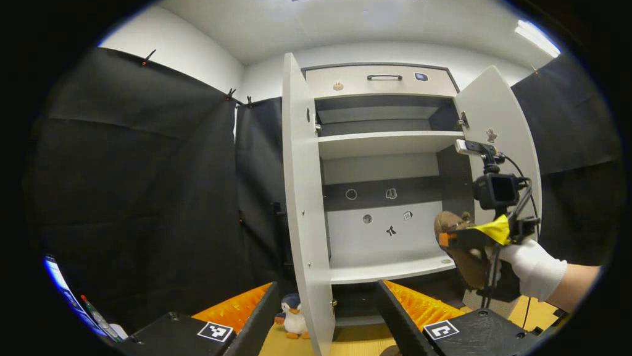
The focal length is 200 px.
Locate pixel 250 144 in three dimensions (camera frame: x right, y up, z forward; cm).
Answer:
(-44.8, 26.9, 129.7)

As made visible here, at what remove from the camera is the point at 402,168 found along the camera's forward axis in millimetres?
742

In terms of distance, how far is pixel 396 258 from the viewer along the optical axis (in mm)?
578

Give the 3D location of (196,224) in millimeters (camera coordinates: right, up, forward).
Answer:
(-609, -242, 843)

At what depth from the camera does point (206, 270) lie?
80.0cm

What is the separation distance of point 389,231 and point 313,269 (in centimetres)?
51.6

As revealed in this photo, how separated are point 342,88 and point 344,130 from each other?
10.39 inches

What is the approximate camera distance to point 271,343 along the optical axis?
45.4 centimetres

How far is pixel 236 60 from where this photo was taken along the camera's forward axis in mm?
1899

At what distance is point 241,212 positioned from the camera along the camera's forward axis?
3.989ft

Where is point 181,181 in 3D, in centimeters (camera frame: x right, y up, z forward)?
(-65.9, 0.2, 80.9)

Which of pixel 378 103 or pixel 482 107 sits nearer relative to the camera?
pixel 482 107

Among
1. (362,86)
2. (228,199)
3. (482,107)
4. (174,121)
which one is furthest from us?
(228,199)

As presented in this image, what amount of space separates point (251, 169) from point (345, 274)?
3.260ft

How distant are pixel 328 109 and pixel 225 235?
36.38 inches

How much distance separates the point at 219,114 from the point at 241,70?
4.690 feet

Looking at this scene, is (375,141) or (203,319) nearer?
(203,319)

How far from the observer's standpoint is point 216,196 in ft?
3.381

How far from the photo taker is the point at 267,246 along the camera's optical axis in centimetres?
116.6

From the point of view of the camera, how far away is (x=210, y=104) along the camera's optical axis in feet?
3.412

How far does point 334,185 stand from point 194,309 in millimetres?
963

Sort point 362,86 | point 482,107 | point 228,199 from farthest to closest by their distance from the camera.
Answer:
point 228,199 → point 362,86 → point 482,107
